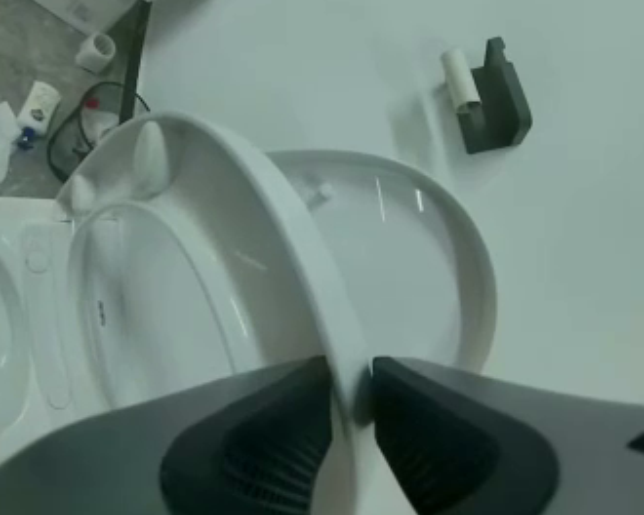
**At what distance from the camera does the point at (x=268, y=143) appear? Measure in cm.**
63.8 centimeters

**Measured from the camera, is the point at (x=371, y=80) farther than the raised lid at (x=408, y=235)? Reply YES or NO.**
YES

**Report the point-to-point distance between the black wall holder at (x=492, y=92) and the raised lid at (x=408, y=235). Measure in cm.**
34.5 centimeters

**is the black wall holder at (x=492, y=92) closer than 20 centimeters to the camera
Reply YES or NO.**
NO

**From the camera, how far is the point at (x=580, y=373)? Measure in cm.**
41.1 centimeters

